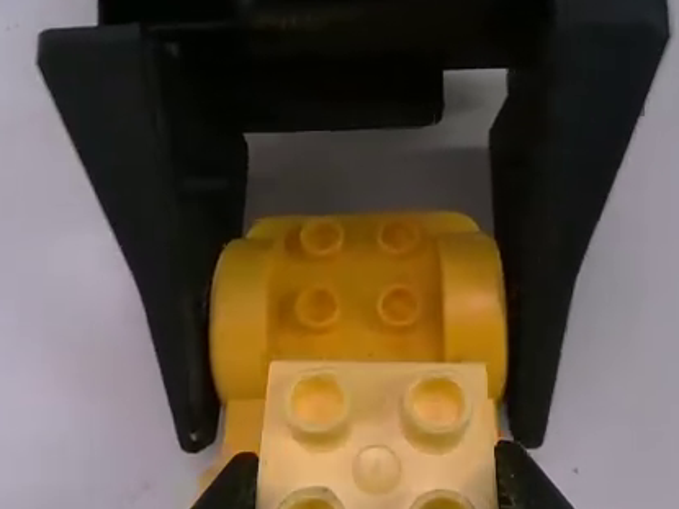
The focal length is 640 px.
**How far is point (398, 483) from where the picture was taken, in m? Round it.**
About 0.08 metres.

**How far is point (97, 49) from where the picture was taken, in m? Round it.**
About 0.10 metres.

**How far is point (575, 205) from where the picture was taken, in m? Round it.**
About 0.10 metres.

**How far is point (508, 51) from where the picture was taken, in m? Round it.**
About 0.12 metres.

